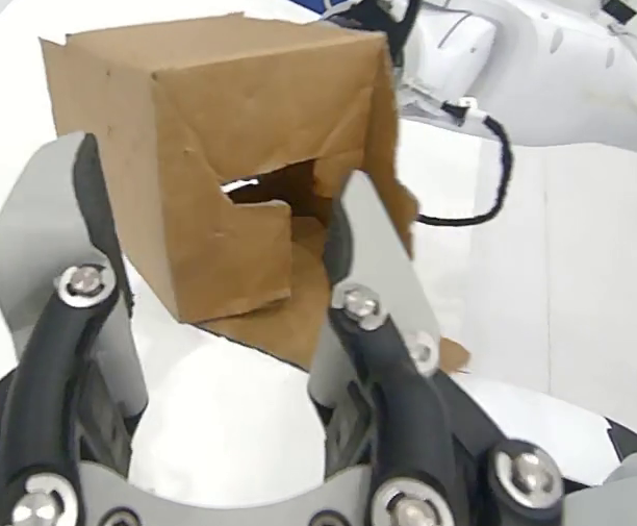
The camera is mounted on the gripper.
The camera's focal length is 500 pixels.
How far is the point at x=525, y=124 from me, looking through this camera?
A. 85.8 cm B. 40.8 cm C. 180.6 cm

B.

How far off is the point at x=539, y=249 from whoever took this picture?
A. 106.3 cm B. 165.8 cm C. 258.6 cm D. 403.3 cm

B.

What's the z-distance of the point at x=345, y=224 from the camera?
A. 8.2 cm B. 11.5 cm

B.

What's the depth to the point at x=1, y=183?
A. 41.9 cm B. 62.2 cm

A.

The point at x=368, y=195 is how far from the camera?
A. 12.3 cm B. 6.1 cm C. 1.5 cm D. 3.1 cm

A.

